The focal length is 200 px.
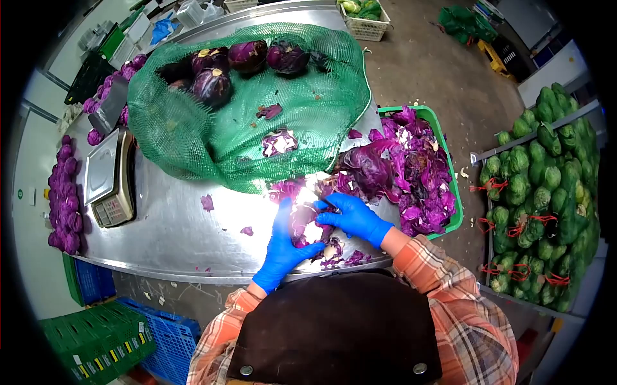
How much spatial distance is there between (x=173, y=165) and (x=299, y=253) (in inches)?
13.78

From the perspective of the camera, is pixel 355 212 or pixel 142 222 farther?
pixel 142 222

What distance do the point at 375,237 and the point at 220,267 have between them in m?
0.413

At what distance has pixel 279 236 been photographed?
1.233ft

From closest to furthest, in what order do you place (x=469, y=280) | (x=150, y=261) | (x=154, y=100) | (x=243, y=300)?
(x=469, y=280), (x=243, y=300), (x=154, y=100), (x=150, y=261)

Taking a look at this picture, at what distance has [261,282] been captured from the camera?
334mm

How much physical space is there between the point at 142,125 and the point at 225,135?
9.85 inches

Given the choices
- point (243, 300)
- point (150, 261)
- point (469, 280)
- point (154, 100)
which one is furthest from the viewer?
point (150, 261)

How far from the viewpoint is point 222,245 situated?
48.3 cm

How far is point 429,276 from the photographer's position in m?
0.273

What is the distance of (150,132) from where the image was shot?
34.3 centimetres

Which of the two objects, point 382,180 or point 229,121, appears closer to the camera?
point 382,180

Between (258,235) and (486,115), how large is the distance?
7.474ft

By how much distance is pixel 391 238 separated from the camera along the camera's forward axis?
1.052 ft

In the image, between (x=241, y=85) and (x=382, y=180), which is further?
(x=241, y=85)

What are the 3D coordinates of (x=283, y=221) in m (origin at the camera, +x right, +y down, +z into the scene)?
(-0.057, 0.057, 0.388)

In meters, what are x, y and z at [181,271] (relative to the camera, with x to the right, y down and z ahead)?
(-0.387, 0.231, 0.459)

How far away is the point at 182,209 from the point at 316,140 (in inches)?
17.32

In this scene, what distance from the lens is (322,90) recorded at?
527 millimetres

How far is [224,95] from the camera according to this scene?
1.591 feet

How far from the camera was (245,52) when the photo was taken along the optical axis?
0.430 meters

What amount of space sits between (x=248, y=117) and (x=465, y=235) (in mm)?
1567

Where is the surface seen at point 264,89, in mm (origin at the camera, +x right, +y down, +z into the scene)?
(-146, -315, 529)
